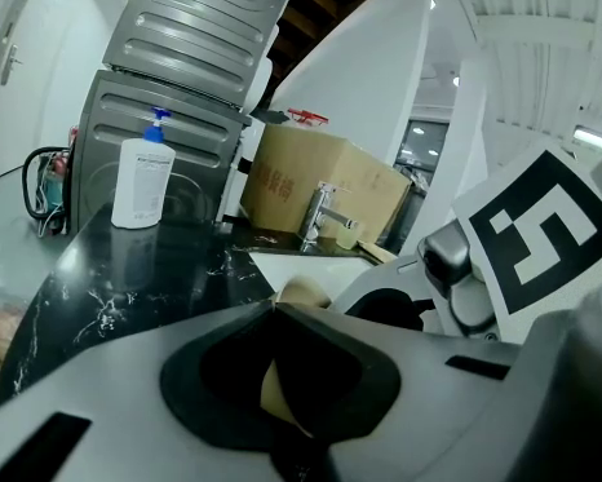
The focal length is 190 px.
- Give me the range from the camera to the point at (x=350, y=57). [centimetres] No need to be exact. Answer in JSON.
- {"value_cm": 118}
- Quick one: depth of the point at (x=349, y=180)? [centimetres] No need to be exact. Answer in JSON.
- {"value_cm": 63}
- I need to know if the point at (x=335, y=150) is closer than 100 cm to the camera. Answer in JSON.
- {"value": true}
- please estimate depth for the point at (x=266, y=38)
[centimetres] No need to be exact. Answer in JSON.
- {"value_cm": 44}
